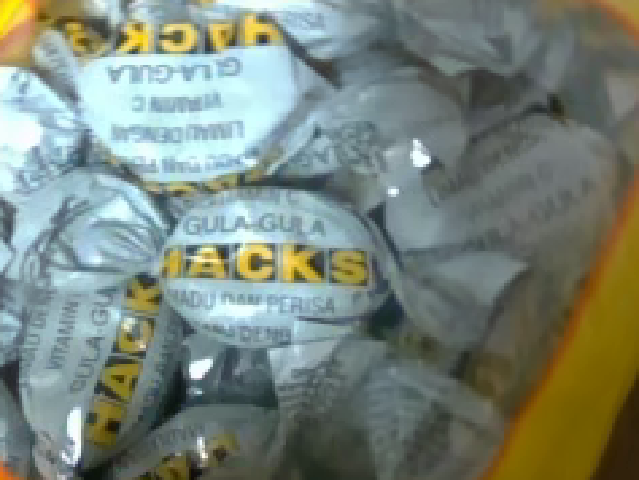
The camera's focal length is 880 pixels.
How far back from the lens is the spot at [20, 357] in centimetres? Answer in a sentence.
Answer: From where the picture was taken, the spot at [20, 357] is about 8.9 cm away.
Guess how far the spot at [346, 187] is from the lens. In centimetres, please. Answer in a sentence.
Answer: The spot at [346, 187] lies at roughly 9.5 cm from the camera.
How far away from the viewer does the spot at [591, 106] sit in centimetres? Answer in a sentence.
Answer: From the viewpoint of this photo, the spot at [591, 106] is 10.0 cm away.
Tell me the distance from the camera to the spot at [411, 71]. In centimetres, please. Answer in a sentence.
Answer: The spot at [411, 71] sits 10.0 cm from the camera.
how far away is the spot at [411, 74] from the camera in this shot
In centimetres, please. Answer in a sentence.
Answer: Relative to the camera, the spot at [411, 74] sits at a depth of 9.9 cm.
